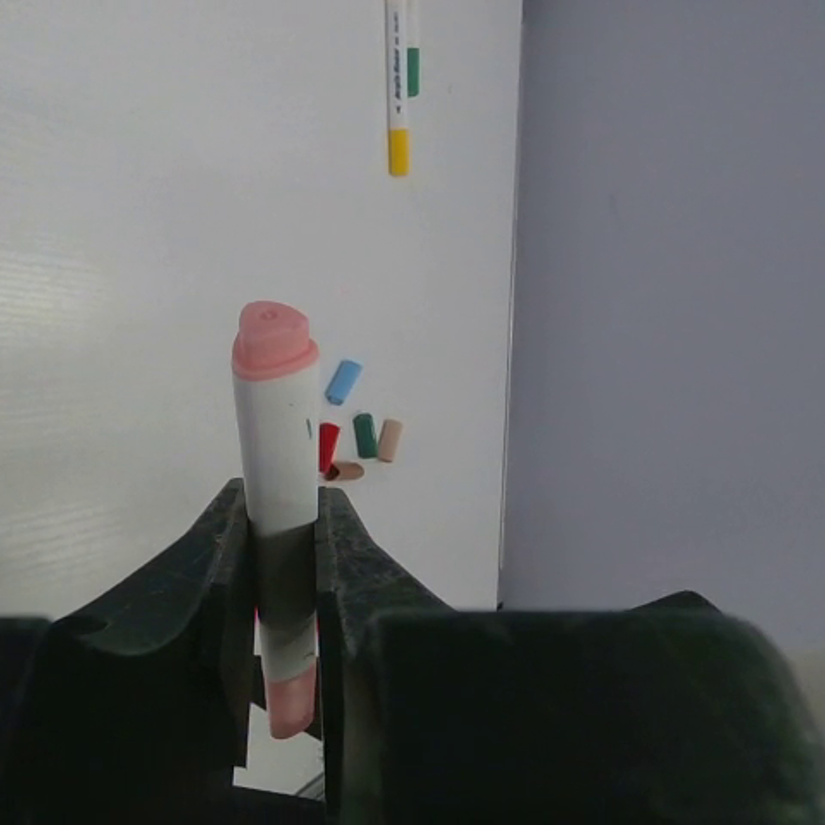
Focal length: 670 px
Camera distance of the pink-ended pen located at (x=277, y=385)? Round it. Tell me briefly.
I'd estimate 11 centimetres.
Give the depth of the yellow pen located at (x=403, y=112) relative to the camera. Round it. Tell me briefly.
48 centimetres, roughly.
